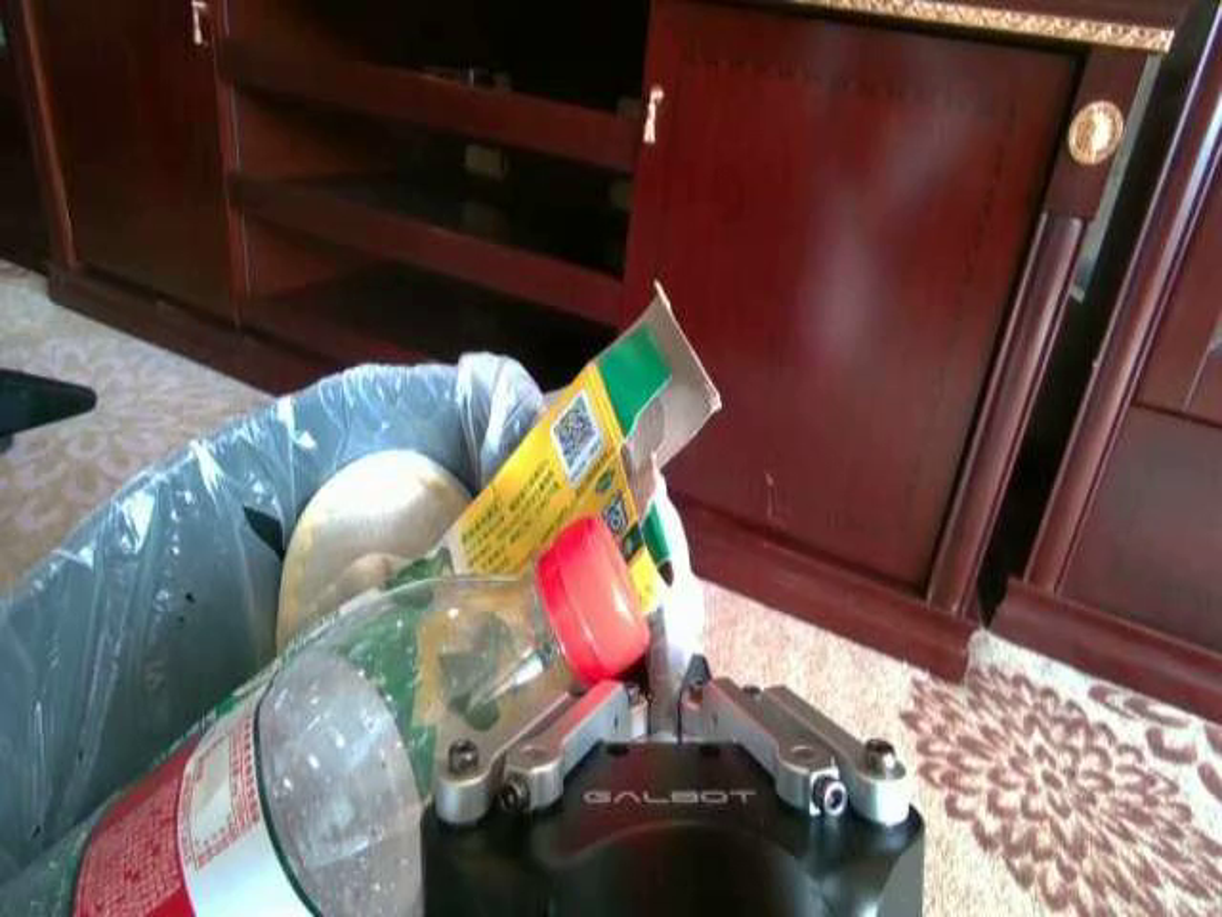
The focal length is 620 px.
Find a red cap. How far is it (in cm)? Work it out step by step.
Location: (583, 577)
Opposite edges: (548, 617), (630, 584)
Size in pixels = sqrt((630 - 548)^2 + (617 - 584)^2) = 88 px
Physical size: about 2.1 cm
Distance = focal length * physical size / size in pixels = 620 * 2.1 / 88 = 14.8 cm
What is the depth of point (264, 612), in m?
0.26
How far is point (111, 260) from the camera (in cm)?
119.8
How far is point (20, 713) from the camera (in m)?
0.19
